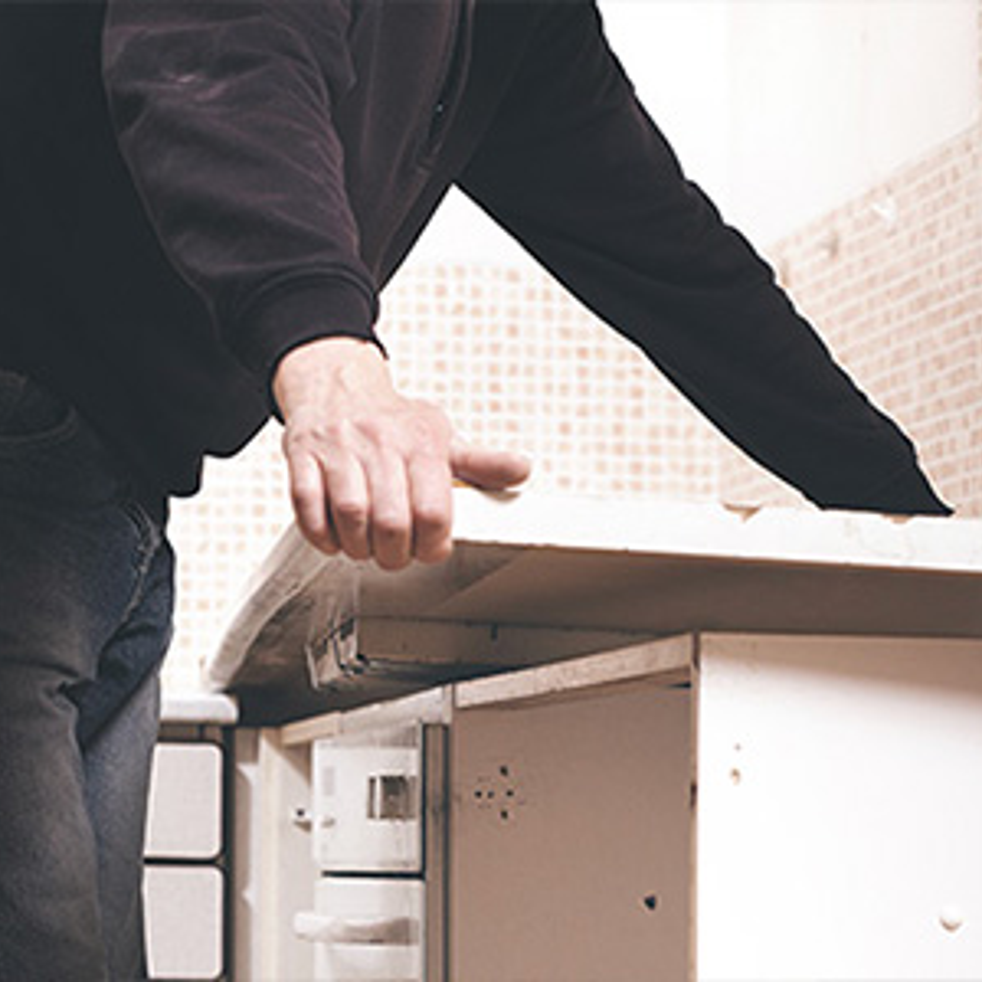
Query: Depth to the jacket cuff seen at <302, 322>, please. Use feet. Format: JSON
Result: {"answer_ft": 5.6}
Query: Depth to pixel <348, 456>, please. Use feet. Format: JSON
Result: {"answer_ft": 5.4}
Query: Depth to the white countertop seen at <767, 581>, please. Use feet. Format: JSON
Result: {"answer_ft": 6.2}
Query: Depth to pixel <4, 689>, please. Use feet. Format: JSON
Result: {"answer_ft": 7.1}
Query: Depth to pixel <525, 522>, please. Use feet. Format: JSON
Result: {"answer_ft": 5.7}
